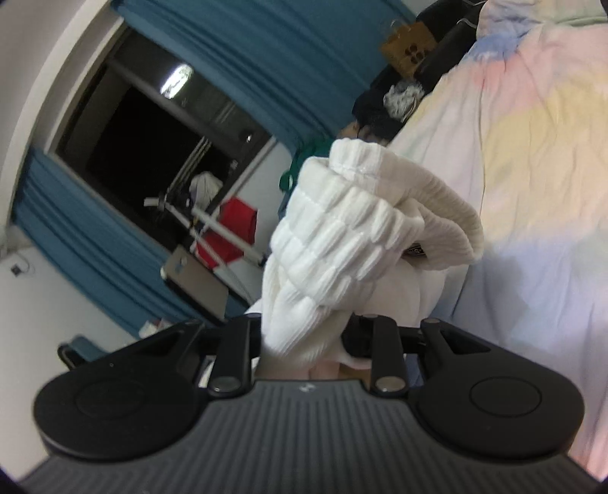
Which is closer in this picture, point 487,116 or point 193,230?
point 487,116

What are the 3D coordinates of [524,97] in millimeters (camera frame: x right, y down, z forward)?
(397, -261, 363)

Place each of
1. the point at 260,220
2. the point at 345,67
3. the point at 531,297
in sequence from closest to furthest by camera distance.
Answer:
the point at 531,297
the point at 345,67
the point at 260,220

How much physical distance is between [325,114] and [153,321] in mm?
1936

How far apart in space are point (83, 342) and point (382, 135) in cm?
231.3

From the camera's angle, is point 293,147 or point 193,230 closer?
point 193,230

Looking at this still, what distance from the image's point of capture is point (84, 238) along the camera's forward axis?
165.6 cm

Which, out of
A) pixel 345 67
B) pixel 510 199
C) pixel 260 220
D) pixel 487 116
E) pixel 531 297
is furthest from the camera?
pixel 260 220

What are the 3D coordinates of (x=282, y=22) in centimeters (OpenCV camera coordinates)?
(-17.1, -132.1, 136.7)

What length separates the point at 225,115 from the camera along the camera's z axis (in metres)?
1.731

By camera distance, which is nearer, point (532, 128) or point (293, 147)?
point (532, 128)

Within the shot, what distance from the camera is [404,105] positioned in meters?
1.232

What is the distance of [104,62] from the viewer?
1.388 metres

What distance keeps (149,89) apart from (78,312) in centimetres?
176.2

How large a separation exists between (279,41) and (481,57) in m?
1.292

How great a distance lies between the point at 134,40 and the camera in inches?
54.70

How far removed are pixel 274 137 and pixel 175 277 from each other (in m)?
1.020

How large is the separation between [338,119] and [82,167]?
6.750ft

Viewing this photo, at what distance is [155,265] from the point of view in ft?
5.932

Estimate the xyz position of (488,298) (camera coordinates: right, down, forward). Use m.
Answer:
(0.203, 0.068, 0.272)

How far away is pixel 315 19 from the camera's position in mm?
1373

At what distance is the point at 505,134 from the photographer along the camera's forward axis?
0.374 meters

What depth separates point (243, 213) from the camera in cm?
148.2
